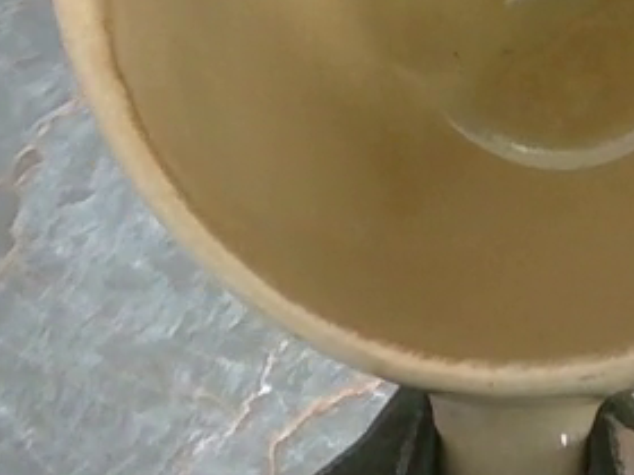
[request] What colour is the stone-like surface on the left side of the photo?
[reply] Grey
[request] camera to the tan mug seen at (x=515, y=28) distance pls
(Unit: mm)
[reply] It's roughly 159 mm from the lens.
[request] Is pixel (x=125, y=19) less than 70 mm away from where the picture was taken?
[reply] no
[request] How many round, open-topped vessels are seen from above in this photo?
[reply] One
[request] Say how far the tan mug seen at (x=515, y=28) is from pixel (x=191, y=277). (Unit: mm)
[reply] About 144 mm.
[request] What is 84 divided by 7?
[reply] 12
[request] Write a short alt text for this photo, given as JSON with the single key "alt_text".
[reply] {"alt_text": "Close-up view from above into a tan ceramic vessel on a grey stone-textured surface"}
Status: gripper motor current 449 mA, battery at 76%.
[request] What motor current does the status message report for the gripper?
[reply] 449 mA
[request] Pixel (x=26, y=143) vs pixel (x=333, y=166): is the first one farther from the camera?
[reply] yes
